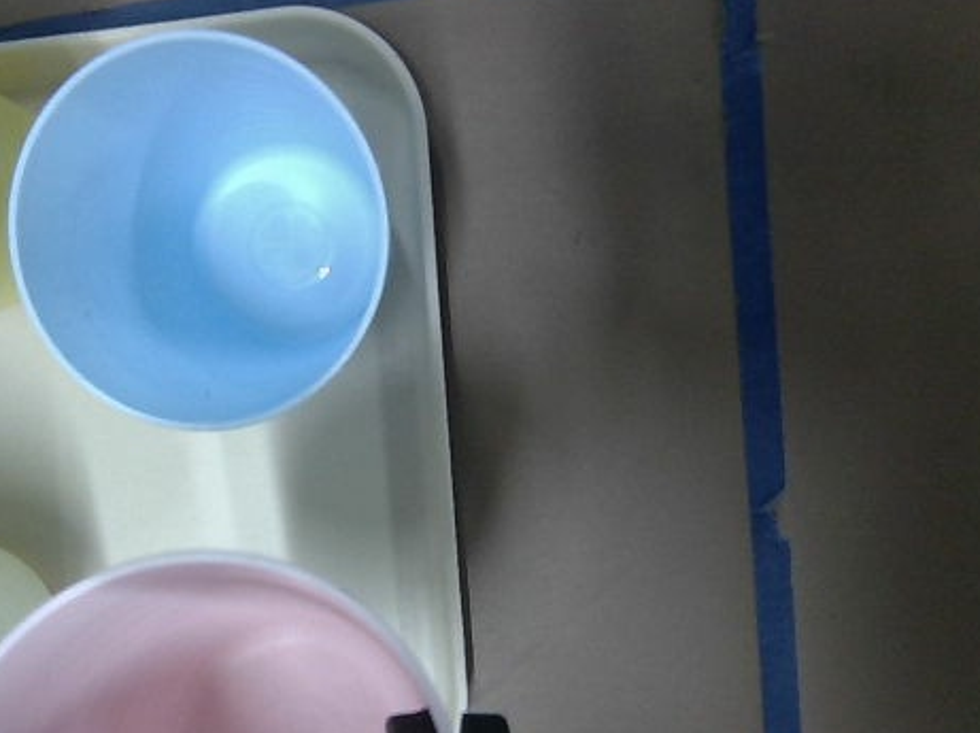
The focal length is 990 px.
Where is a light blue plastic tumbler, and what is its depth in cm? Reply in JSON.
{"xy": [203, 217], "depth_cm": 26.7}
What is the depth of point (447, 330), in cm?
27.2
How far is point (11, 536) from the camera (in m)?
0.30
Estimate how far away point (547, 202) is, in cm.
26.3
